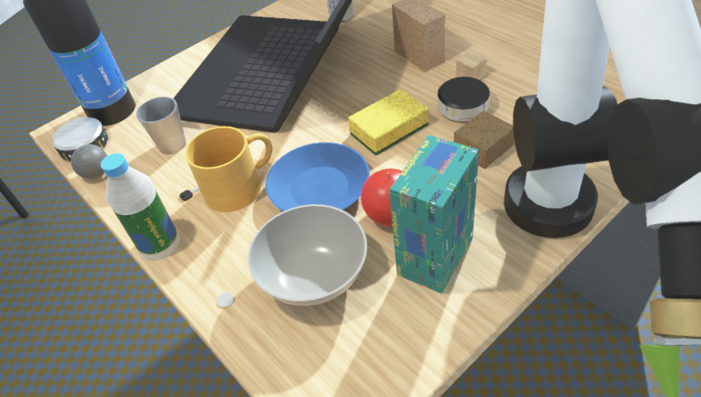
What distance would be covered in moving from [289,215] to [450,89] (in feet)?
1.190

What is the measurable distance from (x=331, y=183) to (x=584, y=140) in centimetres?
37.2

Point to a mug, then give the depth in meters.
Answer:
[231,177], 0.826 meters

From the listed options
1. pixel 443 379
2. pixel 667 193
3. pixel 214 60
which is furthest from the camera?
pixel 214 60

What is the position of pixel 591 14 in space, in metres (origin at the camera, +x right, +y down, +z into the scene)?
(0.242, -0.184, 0.580)

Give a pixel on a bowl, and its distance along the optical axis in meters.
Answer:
[307, 254], 0.796 meters

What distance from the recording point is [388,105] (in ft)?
3.099

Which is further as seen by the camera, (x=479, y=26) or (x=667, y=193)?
(x=479, y=26)

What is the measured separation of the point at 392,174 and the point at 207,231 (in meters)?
0.287

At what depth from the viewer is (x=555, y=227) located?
75.3cm

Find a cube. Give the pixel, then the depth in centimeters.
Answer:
[471, 65], 99.1 centimeters

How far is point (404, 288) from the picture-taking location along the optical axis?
0.747 meters

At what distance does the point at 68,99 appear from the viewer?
2.654 metres

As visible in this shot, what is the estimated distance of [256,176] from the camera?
87.9 centimetres

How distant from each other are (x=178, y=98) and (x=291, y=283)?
485 mm

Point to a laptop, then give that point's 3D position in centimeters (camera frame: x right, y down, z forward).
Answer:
(257,71), at (-17.6, -24.0, 109.3)

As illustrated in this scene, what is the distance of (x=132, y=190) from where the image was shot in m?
0.737

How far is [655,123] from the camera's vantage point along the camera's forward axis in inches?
18.17

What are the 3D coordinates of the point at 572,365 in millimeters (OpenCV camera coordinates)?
(592, 446, 1542)

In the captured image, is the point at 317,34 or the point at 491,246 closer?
the point at 491,246

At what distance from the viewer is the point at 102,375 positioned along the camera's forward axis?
5.507 feet
